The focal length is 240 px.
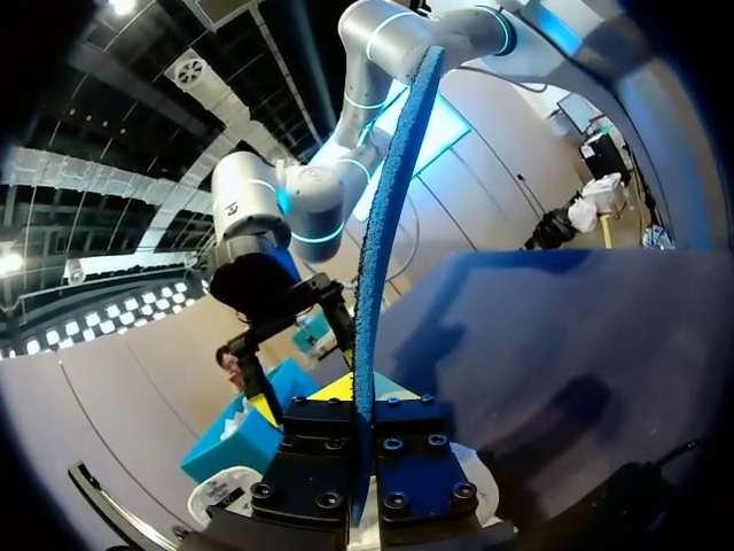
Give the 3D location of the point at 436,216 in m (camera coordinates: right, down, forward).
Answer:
(0.629, -0.569, 2.024)

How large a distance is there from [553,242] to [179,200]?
6150 mm

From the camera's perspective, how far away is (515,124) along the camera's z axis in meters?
1.65

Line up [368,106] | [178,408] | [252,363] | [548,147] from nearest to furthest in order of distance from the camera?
[252,363] → [368,106] → [178,408] → [548,147]

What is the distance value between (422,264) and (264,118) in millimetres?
4300

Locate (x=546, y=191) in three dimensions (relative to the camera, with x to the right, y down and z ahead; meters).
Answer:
(1.805, -0.894, 1.792)

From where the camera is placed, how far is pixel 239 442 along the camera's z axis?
0.30 meters

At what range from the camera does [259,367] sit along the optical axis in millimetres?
211

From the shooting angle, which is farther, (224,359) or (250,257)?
(224,359)

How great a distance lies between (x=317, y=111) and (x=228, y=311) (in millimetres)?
4377

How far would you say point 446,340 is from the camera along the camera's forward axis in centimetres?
43.1

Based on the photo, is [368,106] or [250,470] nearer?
[250,470]

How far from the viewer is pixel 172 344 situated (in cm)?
168.3

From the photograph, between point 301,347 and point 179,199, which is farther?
point 179,199

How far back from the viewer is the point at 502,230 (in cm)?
197.5

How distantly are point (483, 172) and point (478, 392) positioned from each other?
2175 mm

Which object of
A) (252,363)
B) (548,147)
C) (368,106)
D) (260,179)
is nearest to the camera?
(252,363)

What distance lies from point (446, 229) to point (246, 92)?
4109 millimetres

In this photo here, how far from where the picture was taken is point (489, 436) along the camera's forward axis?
188mm

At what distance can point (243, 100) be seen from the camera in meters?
3.03

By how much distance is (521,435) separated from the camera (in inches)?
6.26

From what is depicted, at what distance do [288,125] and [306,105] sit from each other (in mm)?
628

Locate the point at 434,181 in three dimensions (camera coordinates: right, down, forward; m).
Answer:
(0.605, -0.868, 1.944)
